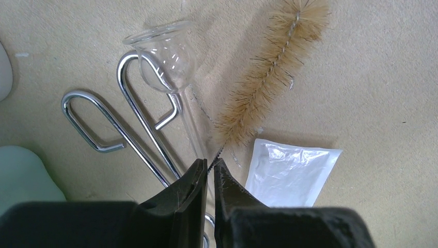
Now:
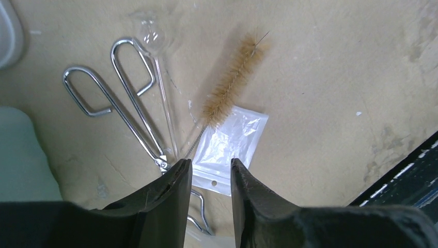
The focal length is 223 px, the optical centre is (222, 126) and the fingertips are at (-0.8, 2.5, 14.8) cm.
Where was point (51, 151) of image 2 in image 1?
[68, 187]
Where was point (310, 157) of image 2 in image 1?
[399, 203]
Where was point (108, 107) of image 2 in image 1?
[120, 142]
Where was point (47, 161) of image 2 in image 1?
[66, 198]
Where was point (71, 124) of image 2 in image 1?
[83, 160]
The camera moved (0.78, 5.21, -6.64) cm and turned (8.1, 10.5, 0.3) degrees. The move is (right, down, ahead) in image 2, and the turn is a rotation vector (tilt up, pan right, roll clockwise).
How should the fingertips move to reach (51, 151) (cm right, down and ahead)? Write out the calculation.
Same point in image 1: (68, 187)
Lens distortion: small
Corrected for the turn = (68, 187) rotated by (-8.1, -10.5, -0.3) degrees = (-14, 238)
Shift in y = 238 − 151 = 87 px
Pixels from centre = 238 − 126 = 112 px
Depth = (focal length × move down − pixels from centre × move ahead) ÷ shift = (223 × 5.21 − 112 × (-6.64)) ÷ 87 = (1161.83 − (-743.68)) ÷ 87 = 1905.51 ÷ 87 = 21.9 cm
Right of the camera ≈ -17.1 cm
Down from the camera ≈ 2.5 cm
From the fingertips = (right, down, depth) − fingertips = (-17.1, 2.5, 21.9) − (-0.8, 2.5, 14.8) = (-16.3, 0.0, 7.1) cm
Between the fingers? no
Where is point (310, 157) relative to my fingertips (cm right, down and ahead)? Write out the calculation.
Same point in image 1: (399, 203)
Lens distortion: small
Corrected for the turn = (399, 203) rotated by (-8.1, -10.5, -0.3) degrees = (348, 228)
Shift in y = 228 − 157 = 71 px
Pixels from centre = 228 − 126 = 102 px
Depth = (focal length × move down − pixels from centre × move ahead) ÷ shift = (223 × 5.21 − 102 × (-6.64)) ÷ 71 = (1161.83 − (-677.28)) ÷ 71 = 1839.11 ÷ 71 = 25.9 cm
Right of the camera = (x − centre x) × depth ÷ focal length = (310 − 222) × 25.9 ÷ 223 = 10.2 cm
Down from the camera = (y − centre y) × depth ÷ focal length = (157 − 126) × 25.9 ÷ 223 = 3.6 cm
From the fingertips = (right, down, depth) − fingertips = (10.2, 3.6, 25.9) − (-0.8, 2.5, 14.8) = (11.0, 1.1, 11.1) cm
Between the fingers? no
